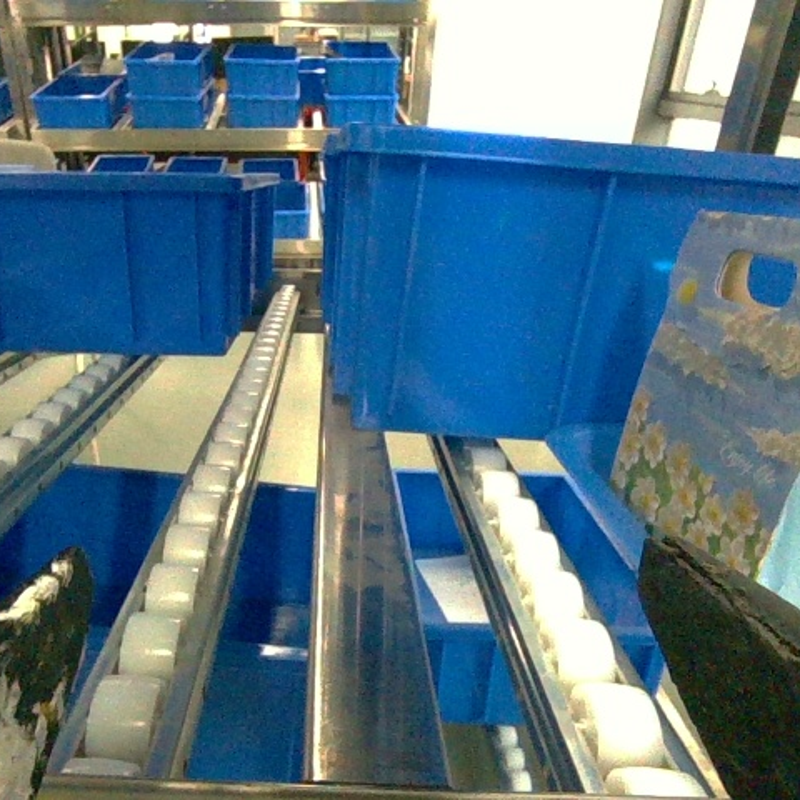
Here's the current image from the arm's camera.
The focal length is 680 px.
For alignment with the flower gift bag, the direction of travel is right.
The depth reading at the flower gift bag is 25.9 cm.
